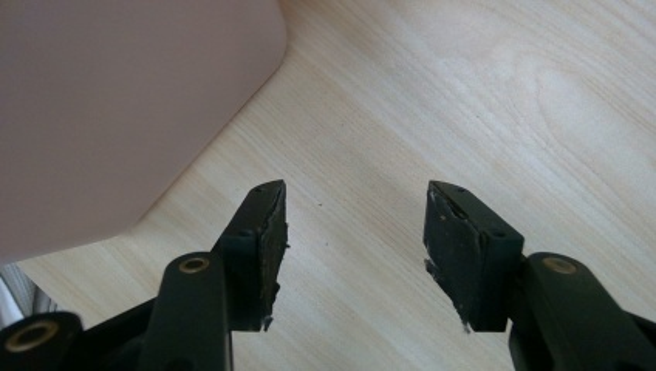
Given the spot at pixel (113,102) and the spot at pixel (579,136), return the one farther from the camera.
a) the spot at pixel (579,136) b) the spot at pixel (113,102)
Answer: a)
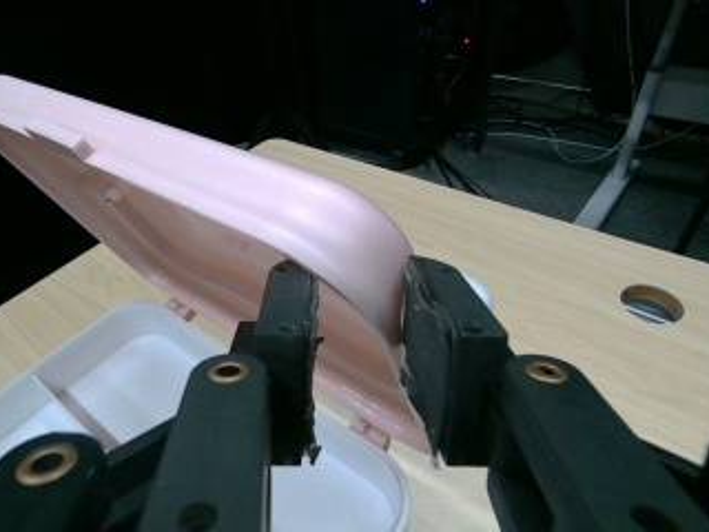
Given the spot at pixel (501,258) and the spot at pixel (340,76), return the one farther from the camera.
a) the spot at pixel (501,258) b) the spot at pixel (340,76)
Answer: b)
